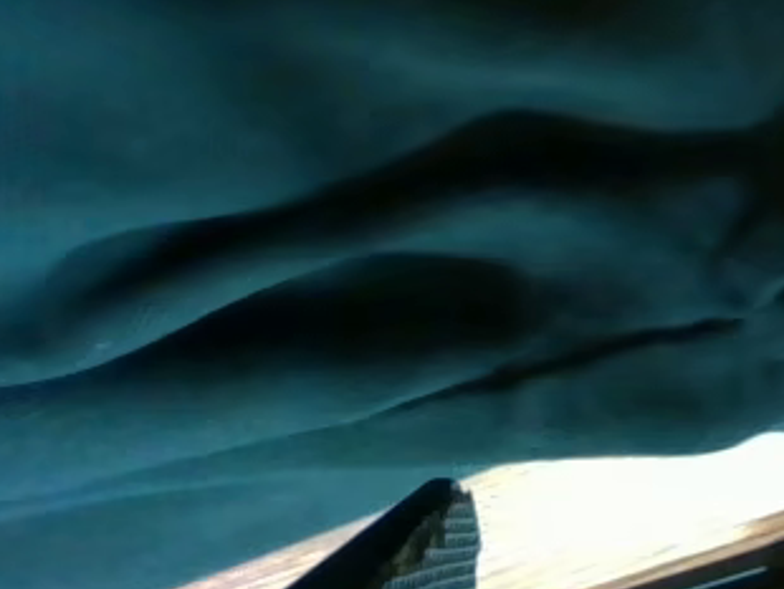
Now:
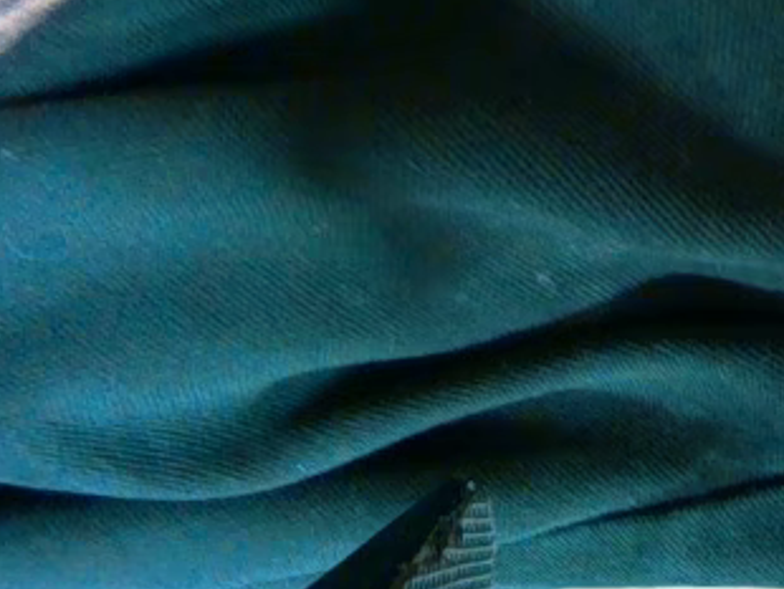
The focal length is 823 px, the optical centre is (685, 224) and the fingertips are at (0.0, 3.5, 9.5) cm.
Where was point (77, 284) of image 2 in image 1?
out of view
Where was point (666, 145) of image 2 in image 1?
out of view
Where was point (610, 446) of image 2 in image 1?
[451, 310]
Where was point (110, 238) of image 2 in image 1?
out of view
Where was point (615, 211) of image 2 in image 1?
[430, 36]
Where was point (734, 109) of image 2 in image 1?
out of view
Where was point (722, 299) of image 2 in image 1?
[553, 135]
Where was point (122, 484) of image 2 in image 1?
out of view
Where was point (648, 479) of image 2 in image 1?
[496, 345]
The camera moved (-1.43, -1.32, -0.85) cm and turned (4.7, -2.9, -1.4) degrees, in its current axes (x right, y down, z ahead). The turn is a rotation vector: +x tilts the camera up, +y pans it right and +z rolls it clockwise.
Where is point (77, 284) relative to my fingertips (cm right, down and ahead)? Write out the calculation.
Same point in image 1: out of view, so can't triangulate
Depth ≈ 10.3 cm
Right of the camera = (x - centre x) · depth / focal length = (77 - 685) · 10.3 / 823 = -7.6 cm
Down from the camera = (y - centre y) · depth / focal length = (284 - 224) · 10.3 / 823 = 0.8 cm
Offset = (right, down, depth) - fingertips = (-7.6, 0.8, 10.3) - (0.0, 3.5, 9.5) = (-7.6, -2.7, 0.8) cm
If I closed now, would that point be between the fingertips? no
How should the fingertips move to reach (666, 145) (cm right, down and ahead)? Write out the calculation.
Same point in image 1: out of view, so can't triangulate
Depth ≈ 9.3 cm
Right of the camera = (x - centre x) · depth / focal length = (666 - 685) · 9.3 / 823 = -0.2 cm
Down from the camera = (y - centre y) · depth / focal length = (145 - 224) · 9.3 / 823 = -0.9 cm
Offset = (right, down, depth) - fingertips = (-0.2, -0.9, 9.3) - (0.0, 3.5, 9.5) = (-0.2, -4.4, -0.2) cm
If I closed now, would that point be between the fingertips? no
